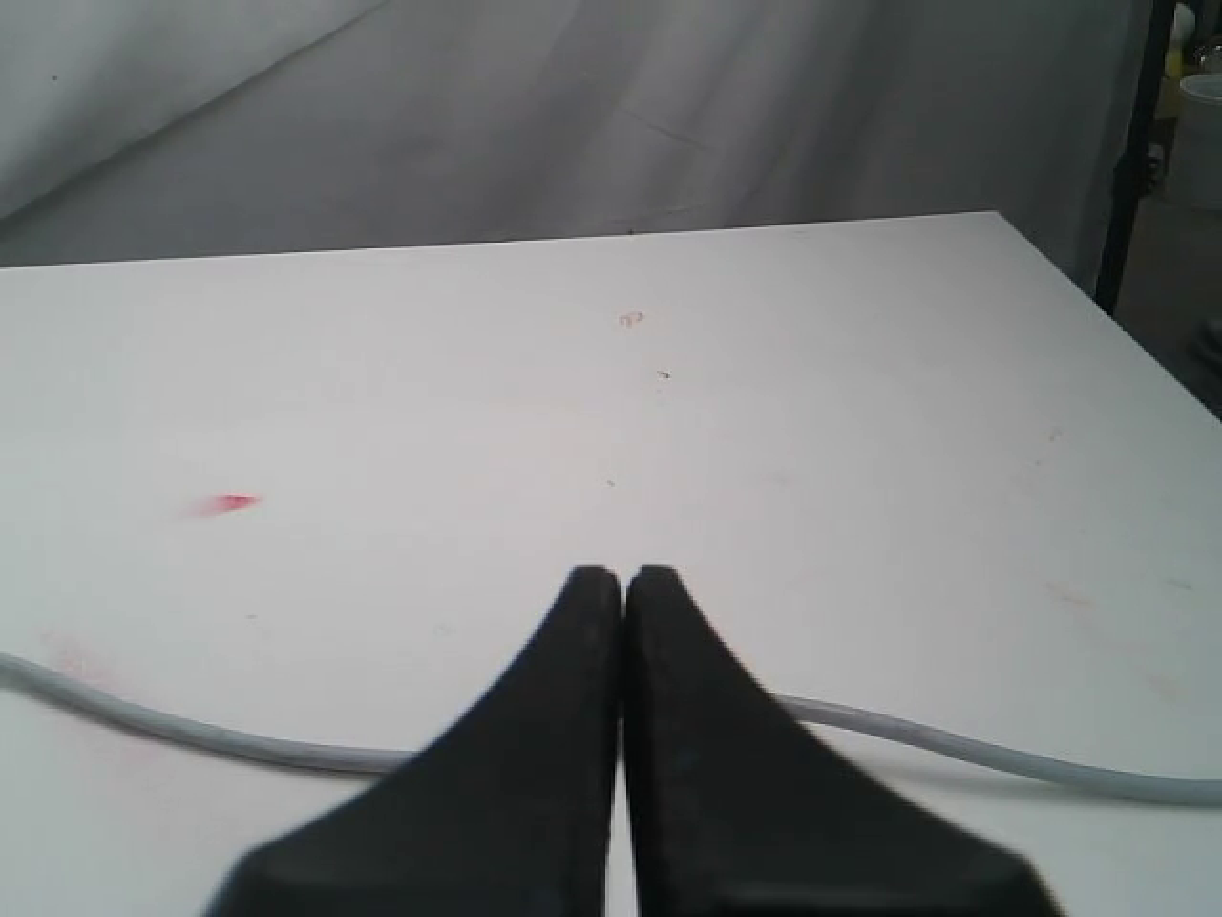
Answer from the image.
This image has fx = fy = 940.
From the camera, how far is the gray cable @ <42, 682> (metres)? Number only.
0.347

